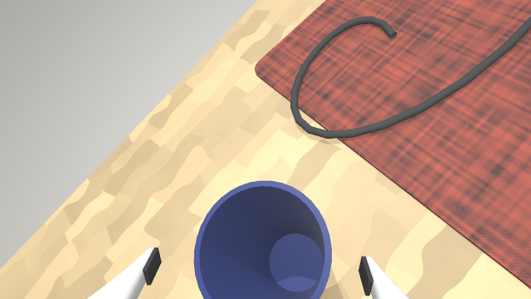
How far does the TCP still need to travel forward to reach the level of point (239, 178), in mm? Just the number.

110

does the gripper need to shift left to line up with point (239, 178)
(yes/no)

Yes.

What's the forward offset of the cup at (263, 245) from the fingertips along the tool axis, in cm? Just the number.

4.5

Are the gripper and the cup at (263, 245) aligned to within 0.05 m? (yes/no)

Yes.

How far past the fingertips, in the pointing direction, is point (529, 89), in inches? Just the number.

4.7

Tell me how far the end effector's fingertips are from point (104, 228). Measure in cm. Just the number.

20.1

